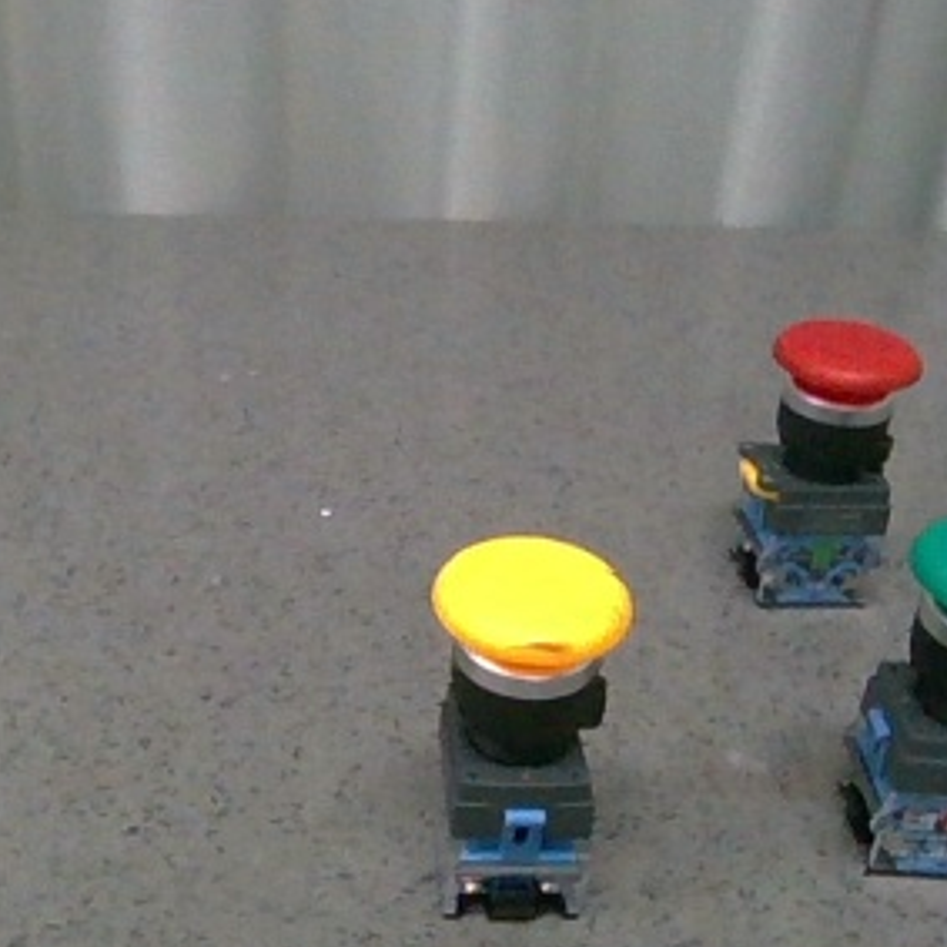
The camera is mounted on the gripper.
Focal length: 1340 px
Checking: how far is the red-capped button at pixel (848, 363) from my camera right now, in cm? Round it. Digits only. 35
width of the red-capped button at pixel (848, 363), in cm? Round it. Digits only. 4
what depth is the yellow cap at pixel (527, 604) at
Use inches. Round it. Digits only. 10
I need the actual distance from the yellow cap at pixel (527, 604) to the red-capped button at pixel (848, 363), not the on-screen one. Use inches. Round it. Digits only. 6
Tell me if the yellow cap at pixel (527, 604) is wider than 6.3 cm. No
